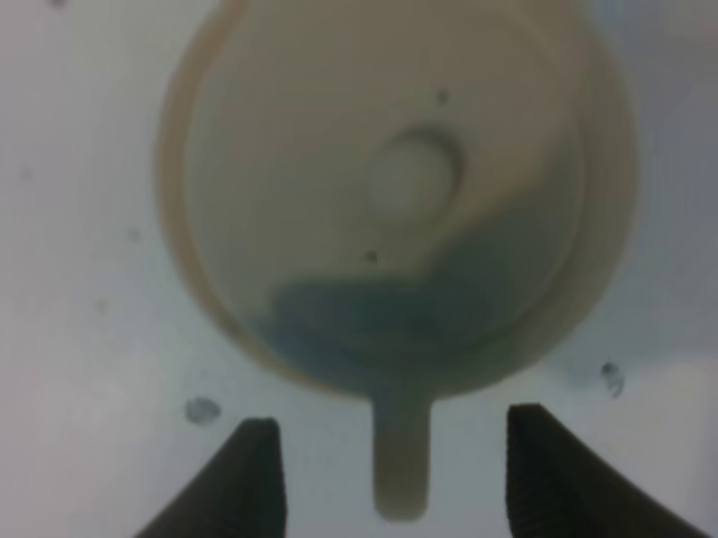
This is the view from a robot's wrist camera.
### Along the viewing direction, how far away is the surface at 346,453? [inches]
7.4 in

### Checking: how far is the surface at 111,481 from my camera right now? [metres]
0.188 m

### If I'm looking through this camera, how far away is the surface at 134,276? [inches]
7.1 in

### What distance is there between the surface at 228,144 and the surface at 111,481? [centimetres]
9.7 cm

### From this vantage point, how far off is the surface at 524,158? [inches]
6.8 in

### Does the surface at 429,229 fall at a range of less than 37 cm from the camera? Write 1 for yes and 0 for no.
1

